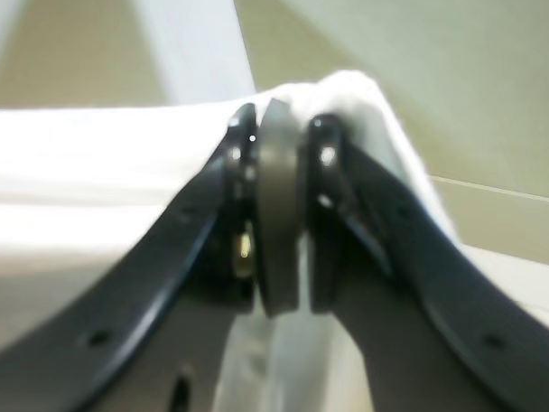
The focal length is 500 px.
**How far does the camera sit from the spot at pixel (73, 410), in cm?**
5.1 cm

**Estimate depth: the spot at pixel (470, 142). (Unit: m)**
0.441 m

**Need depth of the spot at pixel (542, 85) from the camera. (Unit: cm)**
36.5 cm

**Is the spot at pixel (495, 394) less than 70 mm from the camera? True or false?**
True

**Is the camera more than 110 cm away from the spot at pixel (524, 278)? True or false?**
False

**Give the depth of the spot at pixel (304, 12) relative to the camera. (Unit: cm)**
42.7 cm

